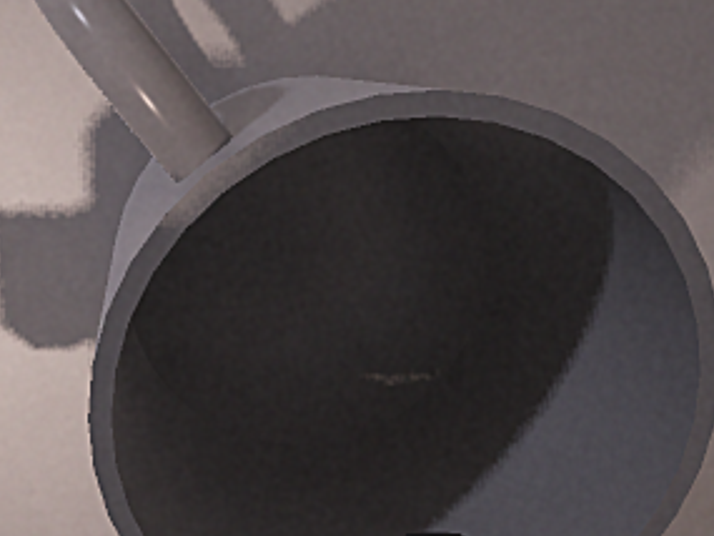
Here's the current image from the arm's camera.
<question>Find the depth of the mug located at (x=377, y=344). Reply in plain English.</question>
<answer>Roughly 189 millimetres from the viewpoint.</answer>
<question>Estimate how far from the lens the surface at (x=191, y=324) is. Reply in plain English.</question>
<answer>178 millimetres.</answer>
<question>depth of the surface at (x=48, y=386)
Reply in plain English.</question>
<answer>Approximately 178 millimetres.</answer>
